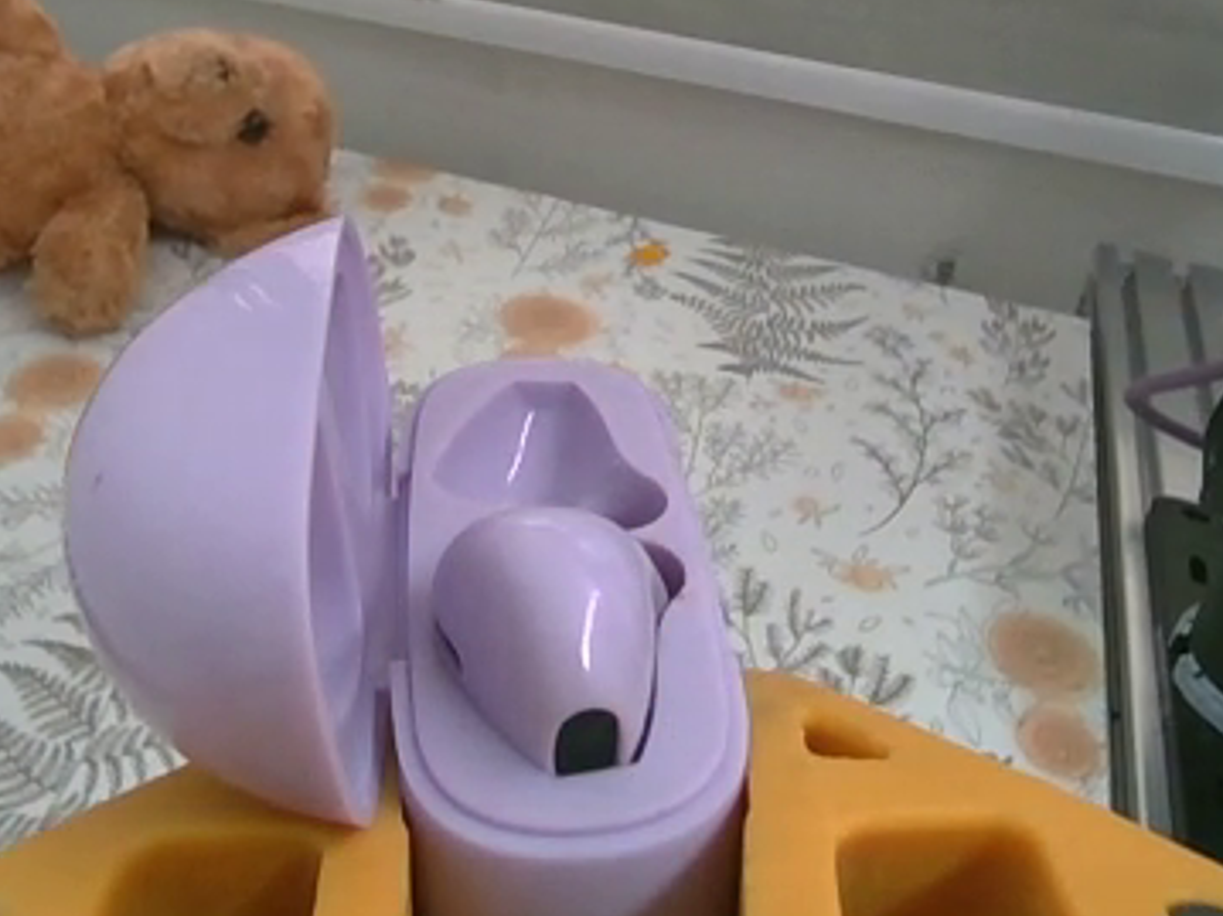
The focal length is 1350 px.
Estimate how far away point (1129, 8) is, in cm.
73.1
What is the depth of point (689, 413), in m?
0.584
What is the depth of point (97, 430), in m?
0.075
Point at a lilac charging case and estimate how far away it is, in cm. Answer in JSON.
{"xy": [257, 539], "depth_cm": 6.9}
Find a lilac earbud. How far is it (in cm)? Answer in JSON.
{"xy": [550, 601], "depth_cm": 7.4}
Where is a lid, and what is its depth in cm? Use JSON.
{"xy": [226, 481], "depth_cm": 7.1}
